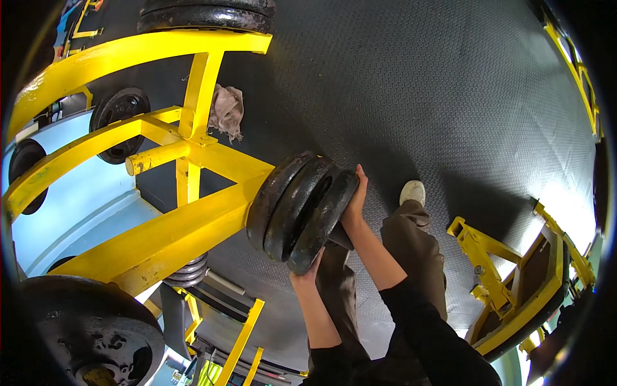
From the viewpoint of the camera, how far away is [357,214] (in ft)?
1.181

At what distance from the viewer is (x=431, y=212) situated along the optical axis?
726 millimetres

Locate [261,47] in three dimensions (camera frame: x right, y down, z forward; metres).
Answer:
(-0.172, -0.534, 0.604)

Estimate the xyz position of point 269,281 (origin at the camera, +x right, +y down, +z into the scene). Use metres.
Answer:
(-0.235, 0.582, 1.112)

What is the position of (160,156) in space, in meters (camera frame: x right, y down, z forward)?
(-0.379, -0.081, 0.407)

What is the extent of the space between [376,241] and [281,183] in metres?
0.198

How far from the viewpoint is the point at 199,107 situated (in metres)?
0.455

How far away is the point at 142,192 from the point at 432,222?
6.432ft

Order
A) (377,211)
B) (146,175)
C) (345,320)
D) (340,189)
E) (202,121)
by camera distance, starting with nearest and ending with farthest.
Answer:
(340,189)
(345,320)
(202,121)
(377,211)
(146,175)

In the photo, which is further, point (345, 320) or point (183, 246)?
point (345, 320)

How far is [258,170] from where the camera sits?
18.65 inches

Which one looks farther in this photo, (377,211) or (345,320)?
(377,211)

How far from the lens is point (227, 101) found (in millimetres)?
699

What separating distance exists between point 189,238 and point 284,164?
0.669 ft

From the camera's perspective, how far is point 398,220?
56.1 cm

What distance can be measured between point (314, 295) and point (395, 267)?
168 mm

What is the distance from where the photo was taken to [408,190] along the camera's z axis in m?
0.668

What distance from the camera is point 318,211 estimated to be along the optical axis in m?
0.309

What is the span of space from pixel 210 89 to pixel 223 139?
354 millimetres

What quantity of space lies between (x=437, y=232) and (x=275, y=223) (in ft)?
2.593

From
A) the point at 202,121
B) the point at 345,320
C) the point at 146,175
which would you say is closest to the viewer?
the point at 345,320

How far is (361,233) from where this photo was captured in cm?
34.6

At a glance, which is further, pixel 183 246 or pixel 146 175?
pixel 146 175
